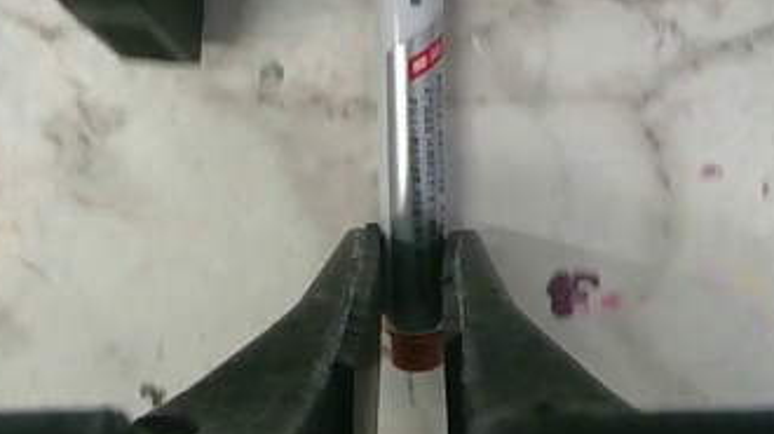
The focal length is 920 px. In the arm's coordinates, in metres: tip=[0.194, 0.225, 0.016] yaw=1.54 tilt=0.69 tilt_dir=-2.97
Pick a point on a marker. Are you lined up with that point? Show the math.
Marker: pixel (413, 186)
Spot straight below the gripper: (424, 254)
Offset right in the picture ≈ 0.001 m
Offset up in the picture ≈ 0.013 m
Picture right, in the arm's axes = (cos(yaw), sin(yaw)) = (cos(1.54), sin(1.54)) = (0.031, 1.000)
Picture up, in the arm's axes = (-sin(yaw), cos(yaw)) = (-1.000, 0.031)
Move = offset right × picture right + offset up × picture up = 0.001 × (0.031, 1.000) + 0.013 × (-1.000, 0.031) = (-0.013, 0.001) m
Target = tip + move = (0.194, 0.225) + (-0.013, 0.001) = (0.181, 0.226) m
Distance to move = √((-0.013)² + 0.001²) = 0.013 m
Lined up (within 0.02 m)? 0.013 < 0.02, so yes
